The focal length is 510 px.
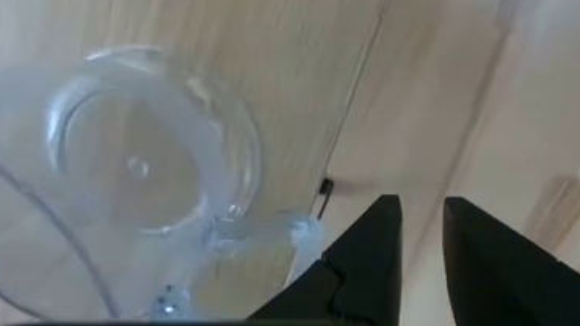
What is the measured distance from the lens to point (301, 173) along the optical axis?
155mm

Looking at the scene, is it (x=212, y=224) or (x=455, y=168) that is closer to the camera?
(x=212, y=224)

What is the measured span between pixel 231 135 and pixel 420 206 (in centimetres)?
18.2

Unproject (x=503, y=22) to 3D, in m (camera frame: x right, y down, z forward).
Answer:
(0.116, -0.077, 0.259)

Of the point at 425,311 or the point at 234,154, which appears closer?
the point at 234,154

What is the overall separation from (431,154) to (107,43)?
0.196m

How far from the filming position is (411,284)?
0.326 metres

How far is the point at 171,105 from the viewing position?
0.157 meters

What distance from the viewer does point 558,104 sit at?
0.874 feet

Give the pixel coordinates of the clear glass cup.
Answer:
(127, 181)

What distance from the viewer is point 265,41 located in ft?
0.474

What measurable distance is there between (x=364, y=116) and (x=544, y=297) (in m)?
0.240

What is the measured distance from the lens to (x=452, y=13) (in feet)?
0.866

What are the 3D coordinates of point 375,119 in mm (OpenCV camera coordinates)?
(50, -25, 295)

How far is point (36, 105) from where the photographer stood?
0.166 m

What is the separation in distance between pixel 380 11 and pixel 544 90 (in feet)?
0.579

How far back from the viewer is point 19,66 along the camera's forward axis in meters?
0.165

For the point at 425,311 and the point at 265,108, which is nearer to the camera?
the point at 265,108
